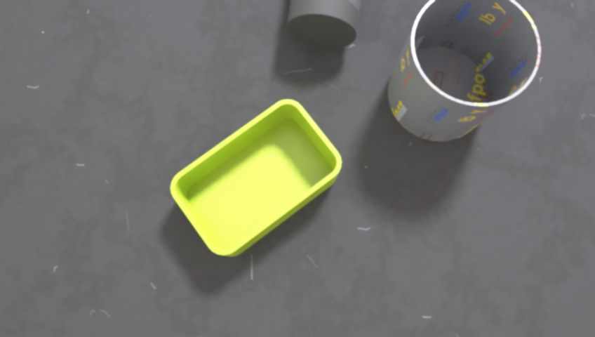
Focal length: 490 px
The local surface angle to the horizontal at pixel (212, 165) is 89°.
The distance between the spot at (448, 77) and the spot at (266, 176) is 15.0 centimetres.
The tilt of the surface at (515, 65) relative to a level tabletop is 90°.
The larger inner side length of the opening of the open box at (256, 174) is 9.5 centimetres.
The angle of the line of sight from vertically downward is 12°.
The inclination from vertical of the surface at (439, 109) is 0°.
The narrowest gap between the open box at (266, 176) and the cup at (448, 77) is 5.6 centimetres.
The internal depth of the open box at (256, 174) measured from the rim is 3.3 centimetres.
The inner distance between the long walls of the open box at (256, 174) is 5.6 centimetres.
